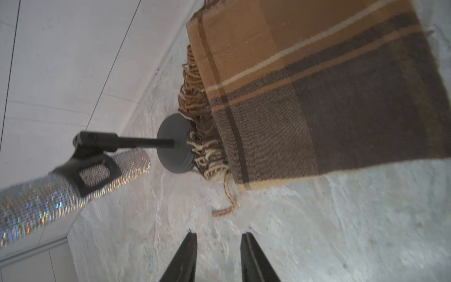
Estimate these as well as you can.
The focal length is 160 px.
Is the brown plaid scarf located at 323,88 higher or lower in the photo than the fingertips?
In the photo, the brown plaid scarf located at 323,88 appears higher than the fingertips.
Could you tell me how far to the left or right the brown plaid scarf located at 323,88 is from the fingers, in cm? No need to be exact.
My estimate is 12 cm to the right.
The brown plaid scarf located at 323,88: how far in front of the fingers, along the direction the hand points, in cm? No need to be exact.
13 cm.
